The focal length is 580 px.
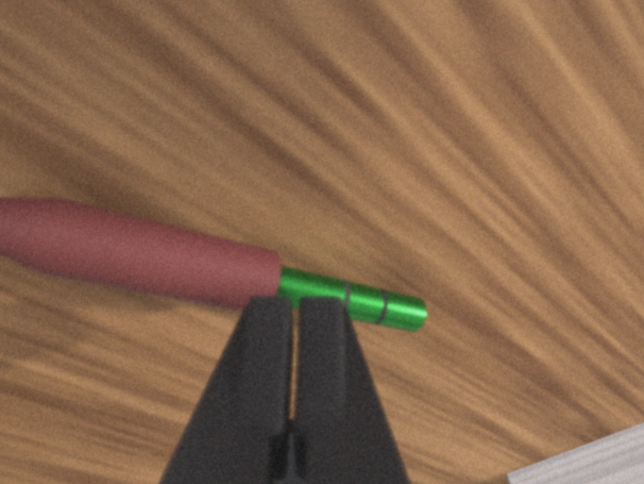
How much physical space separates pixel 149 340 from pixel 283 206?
0.035 m

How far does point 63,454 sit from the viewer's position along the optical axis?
0.116m

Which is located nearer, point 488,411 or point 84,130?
point 84,130

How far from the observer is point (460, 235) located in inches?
3.97

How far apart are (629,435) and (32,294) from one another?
0.510 feet

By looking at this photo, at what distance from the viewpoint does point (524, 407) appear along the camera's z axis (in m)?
0.143

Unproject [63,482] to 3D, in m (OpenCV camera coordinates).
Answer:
(-0.054, 0.050, 0.122)

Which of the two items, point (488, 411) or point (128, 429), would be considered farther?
point (488, 411)

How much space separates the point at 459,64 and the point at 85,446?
3.93 inches

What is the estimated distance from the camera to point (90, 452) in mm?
118

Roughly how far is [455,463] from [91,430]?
9.3 centimetres

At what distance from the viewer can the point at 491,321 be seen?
4.65 inches

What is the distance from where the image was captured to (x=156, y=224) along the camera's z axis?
3.20 inches

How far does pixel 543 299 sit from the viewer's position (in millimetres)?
117

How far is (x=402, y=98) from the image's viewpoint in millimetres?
82

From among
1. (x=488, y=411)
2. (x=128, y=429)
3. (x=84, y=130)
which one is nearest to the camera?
(x=84, y=130)

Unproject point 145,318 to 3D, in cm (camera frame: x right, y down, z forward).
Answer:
(-3.0, 1.3, 9.8)

